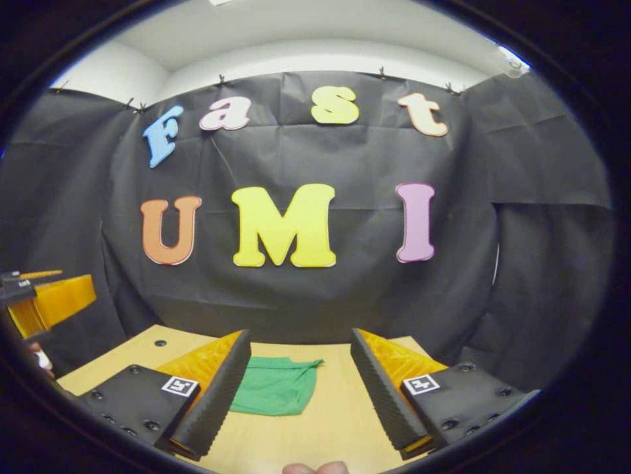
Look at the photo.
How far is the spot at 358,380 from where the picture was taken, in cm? Somewhere near 46.1 centimeters.
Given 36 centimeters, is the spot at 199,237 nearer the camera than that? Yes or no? No.
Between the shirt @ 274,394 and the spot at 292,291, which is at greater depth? I think the spot at 292,291.
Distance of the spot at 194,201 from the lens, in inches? About 27.0 inches from the camera.
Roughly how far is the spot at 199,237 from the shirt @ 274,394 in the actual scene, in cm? 62.8 centimeters or so.
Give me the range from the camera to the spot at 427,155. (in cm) Close to 70.5 centimeters.
